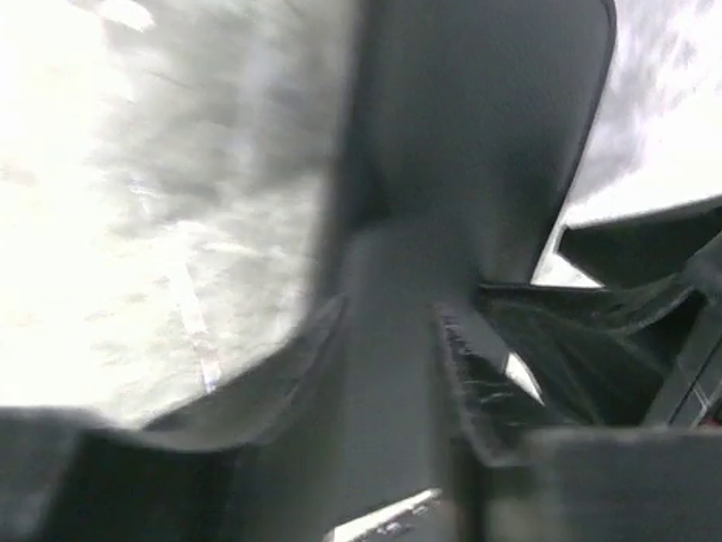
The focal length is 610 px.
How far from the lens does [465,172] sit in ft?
0.640

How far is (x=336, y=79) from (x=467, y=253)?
7.3 cm

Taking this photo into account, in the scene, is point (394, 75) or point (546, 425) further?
point (394, 75)

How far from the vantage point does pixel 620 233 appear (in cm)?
21.1

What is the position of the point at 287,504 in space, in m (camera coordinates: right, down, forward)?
(-0.008, 0.026, 0.070)

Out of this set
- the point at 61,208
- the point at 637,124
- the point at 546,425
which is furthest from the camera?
the point at 637,124

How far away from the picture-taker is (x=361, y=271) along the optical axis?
0.637 ft

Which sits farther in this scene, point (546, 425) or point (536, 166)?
point (536, 166)

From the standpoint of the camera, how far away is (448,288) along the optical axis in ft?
0.702

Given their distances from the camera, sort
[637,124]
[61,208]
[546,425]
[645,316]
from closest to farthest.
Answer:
1. [546,425]
2. [645,316]
3. [61,208]
4. [637,124]

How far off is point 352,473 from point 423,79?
151 mm

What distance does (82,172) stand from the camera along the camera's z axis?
0.166m

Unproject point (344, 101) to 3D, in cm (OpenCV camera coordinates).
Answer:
(-0.5, -5.3, 18.9)

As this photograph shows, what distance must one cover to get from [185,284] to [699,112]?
9.51 inches

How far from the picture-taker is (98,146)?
16.5 centimetres

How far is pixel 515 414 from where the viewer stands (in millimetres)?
80

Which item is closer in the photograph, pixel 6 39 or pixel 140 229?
pixel 6 39

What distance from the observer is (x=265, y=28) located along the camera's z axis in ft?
0.551

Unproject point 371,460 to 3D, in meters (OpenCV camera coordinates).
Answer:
(0.004, 0.074, 0.241)

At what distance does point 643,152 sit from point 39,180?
23.9 cm

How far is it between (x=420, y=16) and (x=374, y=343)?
0.347 ft

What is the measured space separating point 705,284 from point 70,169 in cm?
15.4

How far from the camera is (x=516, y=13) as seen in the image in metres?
0.179
